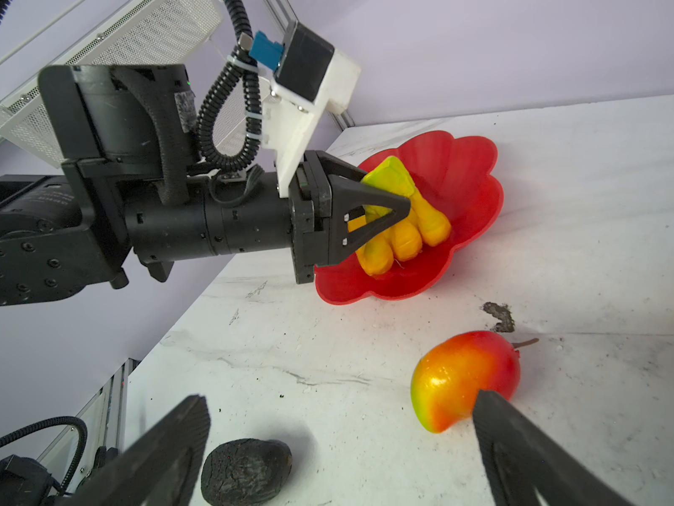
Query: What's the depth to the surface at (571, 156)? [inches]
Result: approximately 11.7 in
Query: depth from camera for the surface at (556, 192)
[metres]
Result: approximately 0.283 m
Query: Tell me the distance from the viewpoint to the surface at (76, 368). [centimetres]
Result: approximately 57.7 cm
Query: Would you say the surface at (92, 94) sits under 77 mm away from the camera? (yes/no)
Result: no
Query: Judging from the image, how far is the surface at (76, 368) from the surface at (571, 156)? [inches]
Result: approximately 34.6 in
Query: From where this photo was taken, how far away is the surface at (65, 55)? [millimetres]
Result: approximately 428 mm
